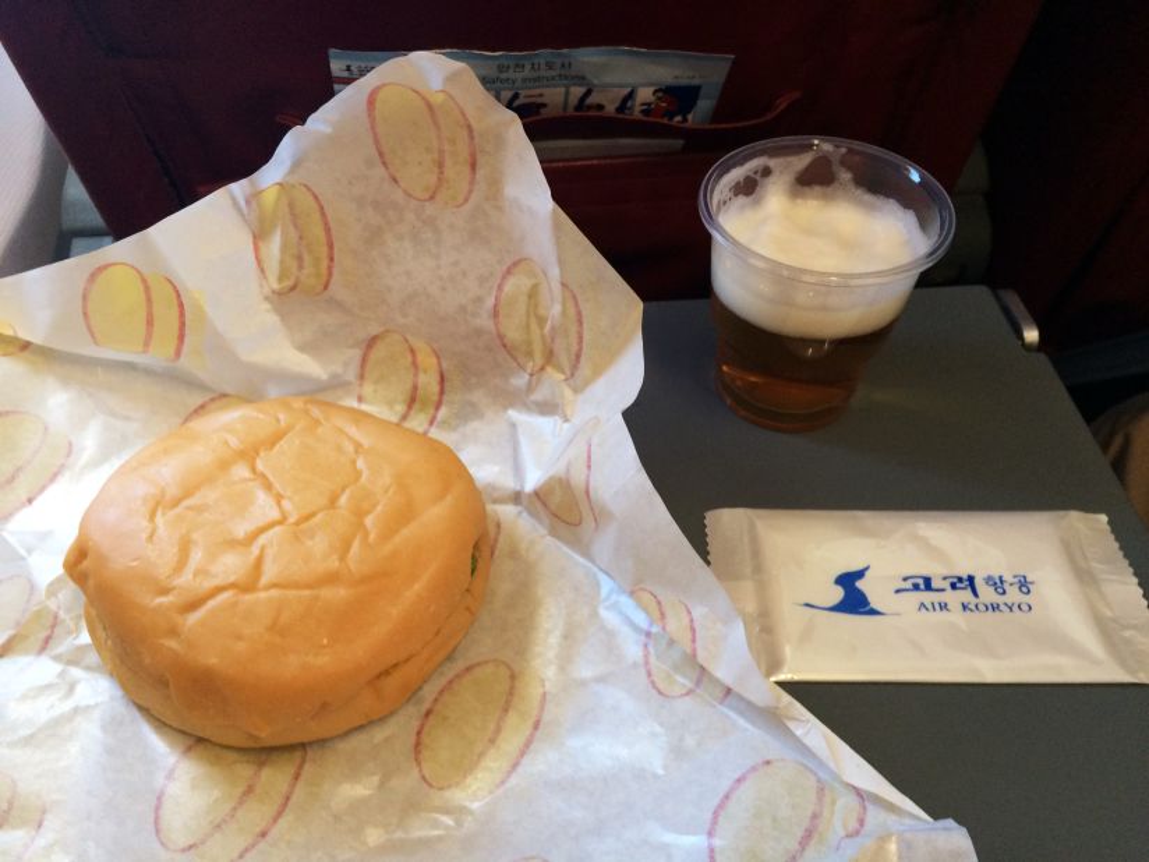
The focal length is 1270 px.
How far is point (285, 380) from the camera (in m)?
0.39
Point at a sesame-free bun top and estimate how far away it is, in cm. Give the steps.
Position in the image: (282, 569)
Endpoints: (85, 607), (487, 536)
Size in pixels = √((487 - 85)² + (607 - 536)²) = 408 px
True size ≈ 10.6 cm
Depth = focal length · true size / size in pixels = 1270 · 10.6 / 408 = 33.0 cm
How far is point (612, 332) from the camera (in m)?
0.37
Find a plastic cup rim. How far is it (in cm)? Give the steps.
Position in the image: (827, 275)
Endpoints: (699, 197), (953, 230)
Size in pixels = √((953 - 699)² + (230 - 197)²) = 256 px
True size ≈ 7.1 cm
Depth = focal length · true size / size in pixels = 1270 · 7.1 / 256 = 35.2 cm
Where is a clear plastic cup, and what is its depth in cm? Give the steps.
Position in the image: (813, 268)
Endpoints: (760, 424), (855, 142)
Size in pixels = √((855 - 760)² + (424 - 142)²) = 298 px
True size ≈ 8.8 cm
Depth = focal length · true size / size in pixels = 1270 · 8.8 / 298 = 37.5 cm
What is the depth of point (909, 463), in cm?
39.3
